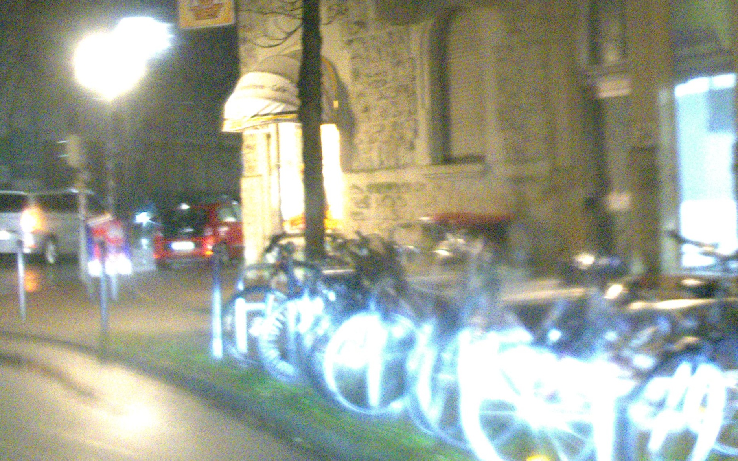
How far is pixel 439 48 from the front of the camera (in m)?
17.9

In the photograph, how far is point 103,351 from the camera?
1338 centimetres

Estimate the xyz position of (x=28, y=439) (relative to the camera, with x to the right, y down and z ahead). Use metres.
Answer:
(-2.25, 1.38, 8.91)

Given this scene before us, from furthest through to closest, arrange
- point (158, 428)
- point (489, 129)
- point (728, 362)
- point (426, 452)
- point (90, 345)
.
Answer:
point (489, 129) > point (90, 345) > point (158, 428) > point (426, 452) > point (728, 362)

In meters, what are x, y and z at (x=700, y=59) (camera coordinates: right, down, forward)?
(3.42, -1.75, 13.89)

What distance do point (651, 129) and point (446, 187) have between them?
13.1 ft

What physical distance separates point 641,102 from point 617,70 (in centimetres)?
77

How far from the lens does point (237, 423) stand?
9745 mm

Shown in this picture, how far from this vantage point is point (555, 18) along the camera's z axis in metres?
15.8

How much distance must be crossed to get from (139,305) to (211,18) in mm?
5294

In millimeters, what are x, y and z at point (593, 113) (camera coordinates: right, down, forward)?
(2586, -1341, 15561)

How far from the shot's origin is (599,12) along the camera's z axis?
50.8 ft

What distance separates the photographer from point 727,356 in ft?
20.9

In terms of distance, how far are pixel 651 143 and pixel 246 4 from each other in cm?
915

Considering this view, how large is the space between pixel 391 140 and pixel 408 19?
1.82 m

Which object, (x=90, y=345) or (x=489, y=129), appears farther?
(x=489, y=129)

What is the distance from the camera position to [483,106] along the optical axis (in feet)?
56.6

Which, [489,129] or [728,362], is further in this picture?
[489,129]

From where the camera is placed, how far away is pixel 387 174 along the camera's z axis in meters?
18.9

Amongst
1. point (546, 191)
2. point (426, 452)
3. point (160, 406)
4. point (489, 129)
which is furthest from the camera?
point (489, 129)

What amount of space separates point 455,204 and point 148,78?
44.9 metres

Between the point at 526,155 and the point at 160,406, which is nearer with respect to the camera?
the point at 160,406

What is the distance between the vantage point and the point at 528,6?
52.9 feet
